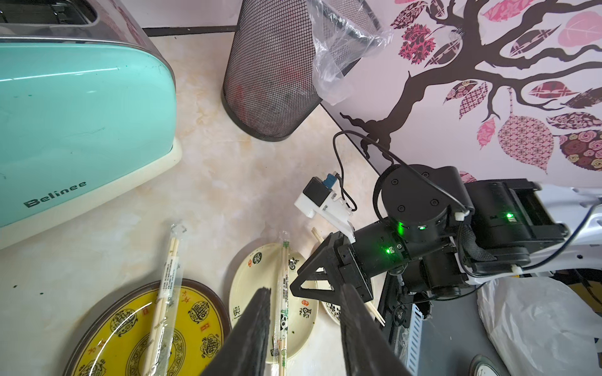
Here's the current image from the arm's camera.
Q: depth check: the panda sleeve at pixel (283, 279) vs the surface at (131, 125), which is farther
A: the panda sleeve at pixel (283, 279)
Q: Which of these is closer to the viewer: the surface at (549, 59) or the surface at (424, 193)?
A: the surface at (424, 193)
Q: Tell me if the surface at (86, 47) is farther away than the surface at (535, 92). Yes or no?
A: no
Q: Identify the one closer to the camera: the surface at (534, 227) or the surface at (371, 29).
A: the surface at (534, 227)
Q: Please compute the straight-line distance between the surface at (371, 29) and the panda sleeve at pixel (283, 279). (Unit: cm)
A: 44.3 centimeters
